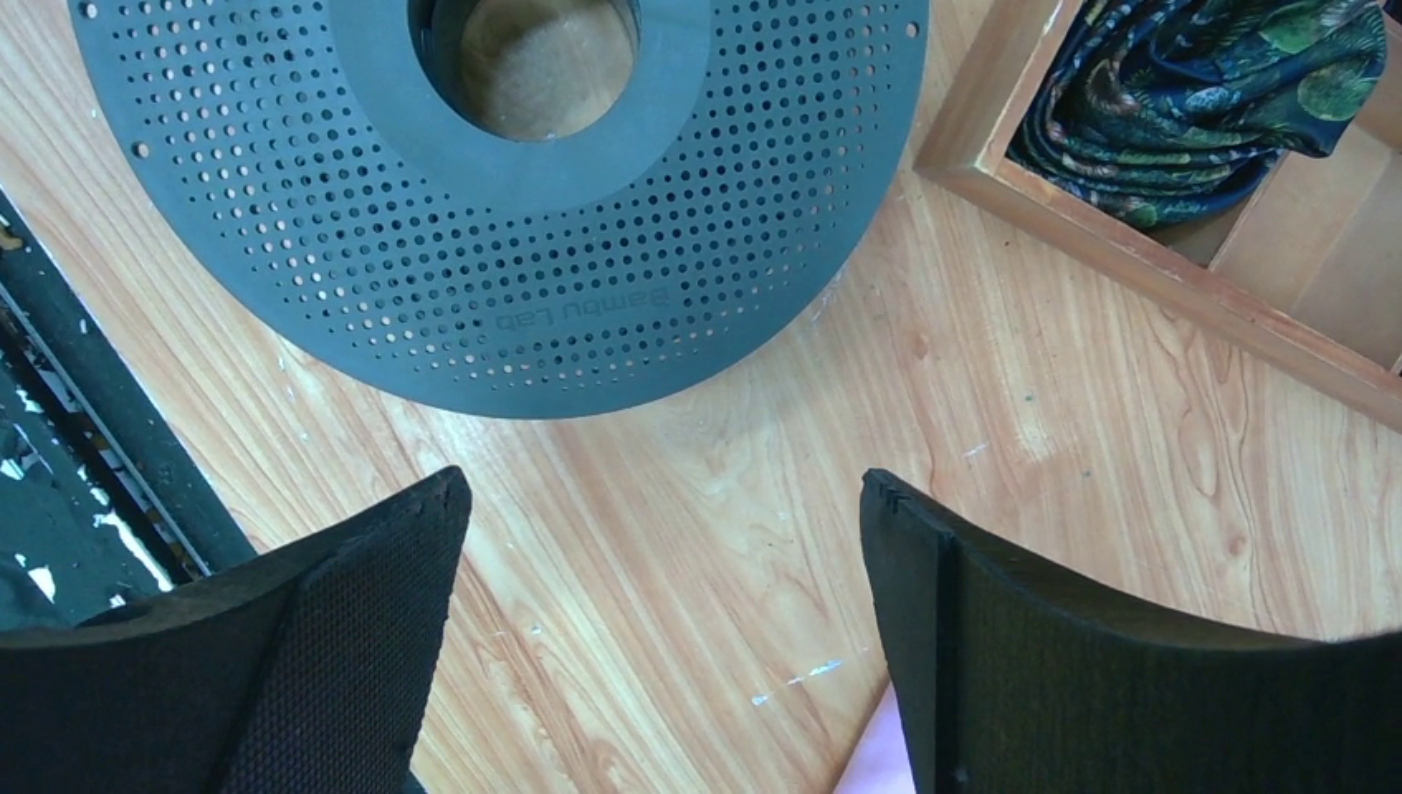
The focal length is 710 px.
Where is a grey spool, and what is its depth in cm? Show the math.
Pixel: (533, 280)
Edge pixels: (159, 209), (875, 209)
Apparent size = 875 - 159 = 716 px
Actual size ≈ 17.8 cm
Depth = focal length · actual size / apparent size = 710 · 17.8 / 716 = 17.7 cm
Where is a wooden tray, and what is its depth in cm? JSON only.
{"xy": [1282, 272], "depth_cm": 27.7}
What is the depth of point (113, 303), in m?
0.236
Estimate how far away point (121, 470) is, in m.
0.261
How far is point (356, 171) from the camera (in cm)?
17.3
